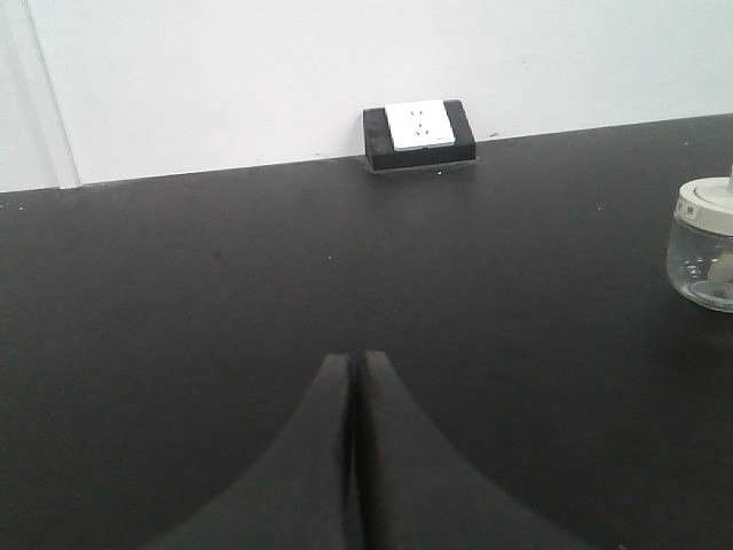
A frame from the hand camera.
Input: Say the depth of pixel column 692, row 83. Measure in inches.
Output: 34.3
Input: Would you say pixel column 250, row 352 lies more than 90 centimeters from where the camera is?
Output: Nope
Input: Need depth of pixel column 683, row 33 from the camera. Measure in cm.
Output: 83.6
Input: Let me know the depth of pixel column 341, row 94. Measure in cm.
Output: 82.2
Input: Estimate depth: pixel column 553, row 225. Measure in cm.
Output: 57.1
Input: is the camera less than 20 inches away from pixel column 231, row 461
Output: Yep
